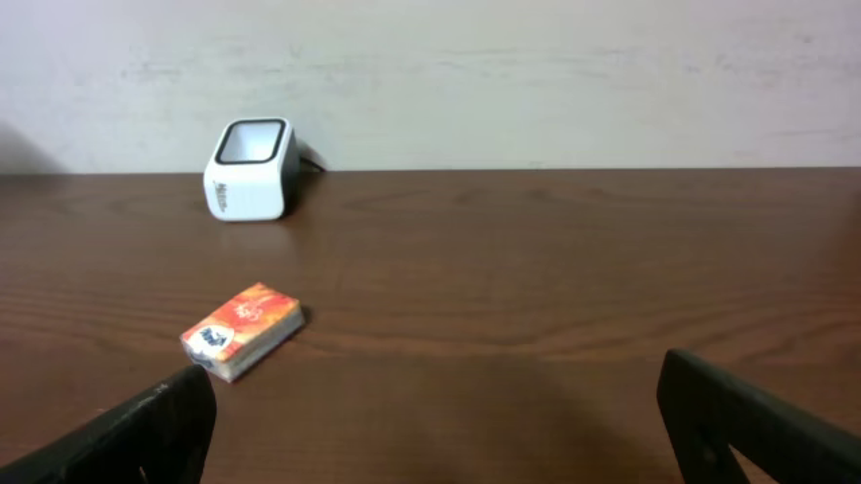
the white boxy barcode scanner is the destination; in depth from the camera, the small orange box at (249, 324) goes farther
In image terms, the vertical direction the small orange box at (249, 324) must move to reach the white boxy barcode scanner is up.
